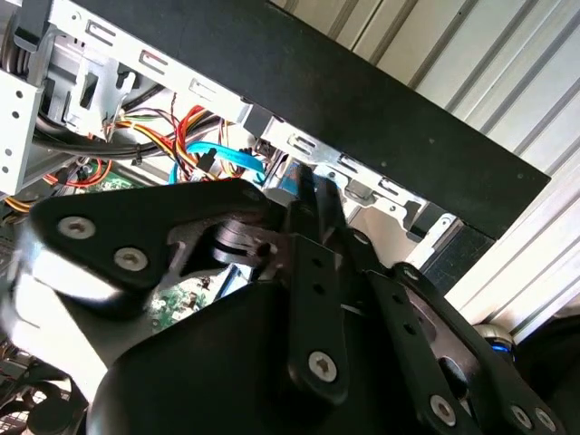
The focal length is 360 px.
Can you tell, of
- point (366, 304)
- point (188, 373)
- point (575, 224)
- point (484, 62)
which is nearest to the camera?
point (188, 373)

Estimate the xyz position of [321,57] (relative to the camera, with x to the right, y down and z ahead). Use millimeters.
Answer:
(13, -61, 139)

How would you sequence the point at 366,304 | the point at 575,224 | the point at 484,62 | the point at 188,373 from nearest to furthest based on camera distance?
the point at 188,373 → the point at 366,304 → the point at 484,62 → the point at 575,224

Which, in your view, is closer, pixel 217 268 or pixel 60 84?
pixel 217 268

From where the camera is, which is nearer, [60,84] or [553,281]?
[60,84]

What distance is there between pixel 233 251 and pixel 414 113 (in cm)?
9.5

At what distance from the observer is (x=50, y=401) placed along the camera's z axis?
1.184 feet

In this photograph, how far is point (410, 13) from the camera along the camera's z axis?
28.6cm

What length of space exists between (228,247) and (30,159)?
0.225m

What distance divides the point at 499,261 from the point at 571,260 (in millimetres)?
75

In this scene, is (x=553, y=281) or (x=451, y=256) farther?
(x=553, y=281)

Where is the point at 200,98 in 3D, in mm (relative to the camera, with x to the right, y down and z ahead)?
(-37, -50, 153)

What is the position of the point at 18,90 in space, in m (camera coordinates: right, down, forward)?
(-0.122, -0.057, 0.160)

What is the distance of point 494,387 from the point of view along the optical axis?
0.084 metres

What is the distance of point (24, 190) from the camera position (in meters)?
0.347

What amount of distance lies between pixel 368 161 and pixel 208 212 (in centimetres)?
8.6

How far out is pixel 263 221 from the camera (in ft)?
0.374

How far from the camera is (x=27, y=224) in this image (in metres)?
0.066

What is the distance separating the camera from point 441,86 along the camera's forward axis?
0.311 m

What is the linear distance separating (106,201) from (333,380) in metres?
0.060

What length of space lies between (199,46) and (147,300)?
0.107 metres

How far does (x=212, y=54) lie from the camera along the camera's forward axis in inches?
5.49

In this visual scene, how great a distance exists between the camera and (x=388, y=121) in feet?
0.489
